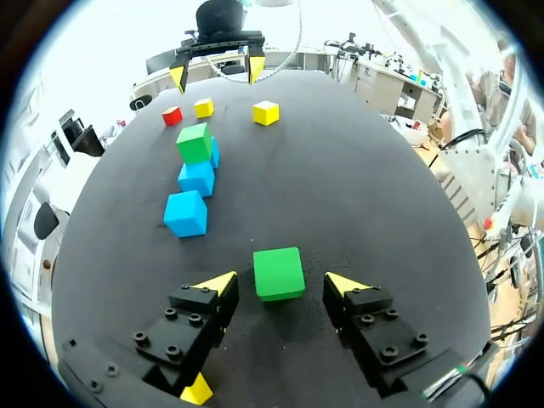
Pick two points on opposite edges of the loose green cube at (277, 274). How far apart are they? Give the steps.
True size ≈ 3.1 cm
Edge pixels: (254, 277), (303, 271)
Apparent size = √((303 − 254)² + (277 − 271)²) = 49 px
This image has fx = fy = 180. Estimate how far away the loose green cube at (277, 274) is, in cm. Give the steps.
Distance = focal length × true size / apparent size = 180 × 3.1 / 49 = 11.4 cm
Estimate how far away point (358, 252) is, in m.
0.15
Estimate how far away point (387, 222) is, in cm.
16.5
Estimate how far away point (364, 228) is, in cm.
16.1
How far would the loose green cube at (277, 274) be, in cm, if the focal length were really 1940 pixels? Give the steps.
Distance = focal length × true size / apparent size = 1940 × 3.1 / 49 = 122.7 cm
